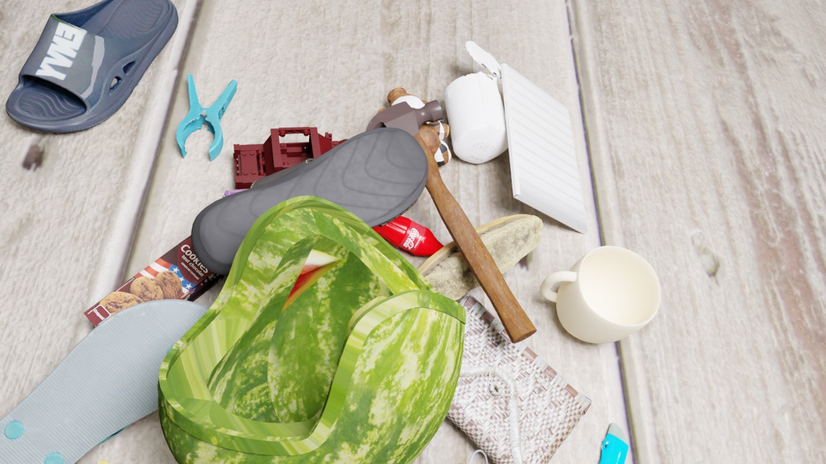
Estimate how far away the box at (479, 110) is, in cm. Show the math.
Opposite edges: (468, 41), (480, 163)
Physical span across the view ≈ 16.7 cm
Span in the image = √((480 - 468)² + (163 - 41)²) = 123 px
Focal length ≈ 590 px
Distance = focal length · physical span / span in the image = 590 · 16.7 / 123 = 80.1 cm
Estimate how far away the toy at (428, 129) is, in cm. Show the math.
Opposite edges: (394, 88), (451, 159)
Physical span across the view ≈ 11.9 cm
Span in the image = √((451 - 394)² + (159 - 88)²) = 91 px
Distance = focal length · physical span / span in the image = 590 · 11.9 / 91 = 77.2 cm
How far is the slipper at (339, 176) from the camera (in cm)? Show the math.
Opposite edges: (199, 259), (425, 153)
Physical span across the view ≈ 26.5 cm
Span in the image = √((425 - 199)² + (259 - 153)²) = 250 px
Distance = focal length · physical span / span in the image = 590 · 26.5 / 250 = 62.5 cm
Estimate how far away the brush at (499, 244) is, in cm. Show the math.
Opposite edges: (430, 283), (541, 219)
Physical span across the view ≈ 15.1 cm
Span in the image = √((541 - 430)² + (283 - 219)²) = 128 px
Distance = focal length · physical span / span in the image = 590 · 15.1 / 128 = 69.6 cm
